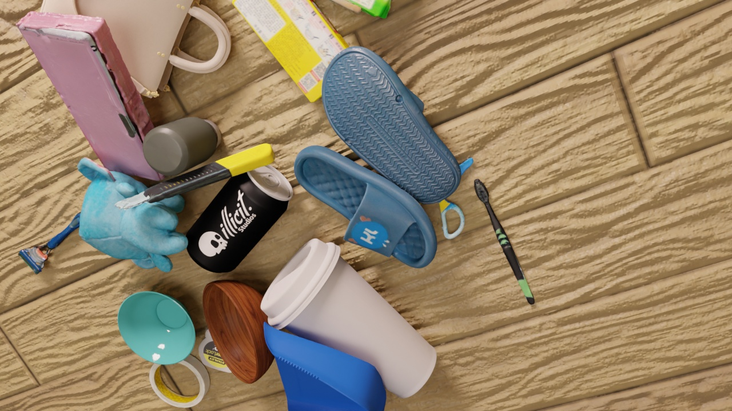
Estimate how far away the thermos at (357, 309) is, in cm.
68.6
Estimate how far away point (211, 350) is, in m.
0.790
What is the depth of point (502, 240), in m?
0.658
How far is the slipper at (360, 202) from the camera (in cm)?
64.6
